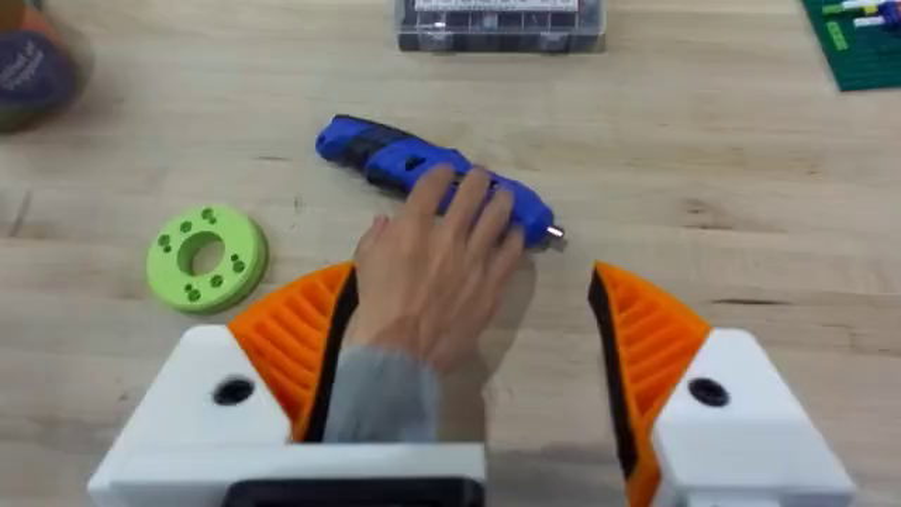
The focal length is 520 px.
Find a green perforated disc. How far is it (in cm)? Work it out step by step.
Position in the image: (204, 293)
Edges: (147, 259), (266, 259)
Size in the image = 266 - 147 = 119 px
Physical size ≈ 8.9 cm
Depth = focal length · physical size / size in the image = 520 · 8.9 / 119 = 38.9 cm
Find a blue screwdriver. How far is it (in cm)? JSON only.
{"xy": [363, 145], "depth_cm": 39.3}
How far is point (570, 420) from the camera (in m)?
0.408
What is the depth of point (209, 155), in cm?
44.2
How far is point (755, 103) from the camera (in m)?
0.448
